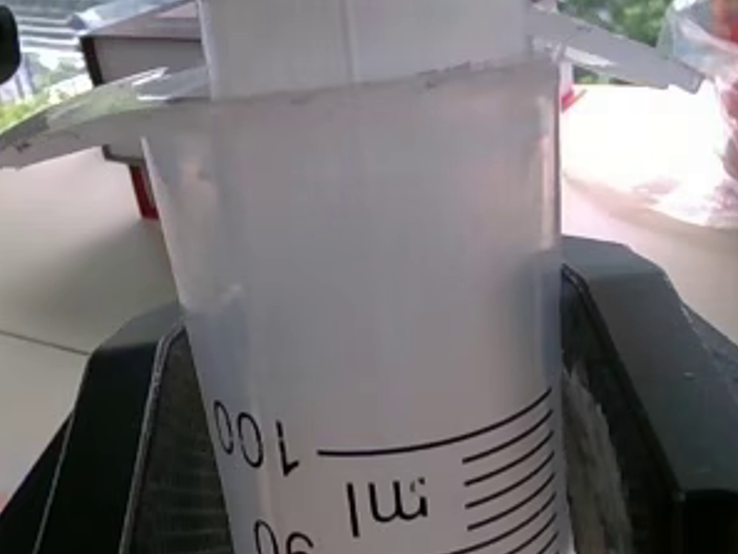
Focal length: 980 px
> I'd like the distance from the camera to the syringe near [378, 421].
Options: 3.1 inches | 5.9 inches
3.1 inches
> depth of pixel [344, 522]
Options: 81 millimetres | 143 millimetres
81 millimetres
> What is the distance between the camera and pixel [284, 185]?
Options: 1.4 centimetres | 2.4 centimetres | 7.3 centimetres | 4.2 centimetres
7.3 centimetres
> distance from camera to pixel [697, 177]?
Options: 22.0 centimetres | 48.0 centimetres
48.0 centimetres
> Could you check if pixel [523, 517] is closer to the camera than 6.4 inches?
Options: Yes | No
Yes
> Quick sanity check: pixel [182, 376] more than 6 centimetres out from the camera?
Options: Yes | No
Yes
